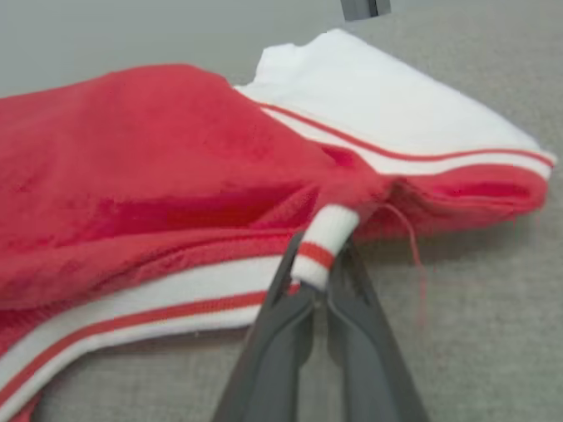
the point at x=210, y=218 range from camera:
5.1 inches
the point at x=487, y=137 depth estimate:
5.0 inches
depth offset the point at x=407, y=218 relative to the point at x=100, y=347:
-1.0 inches
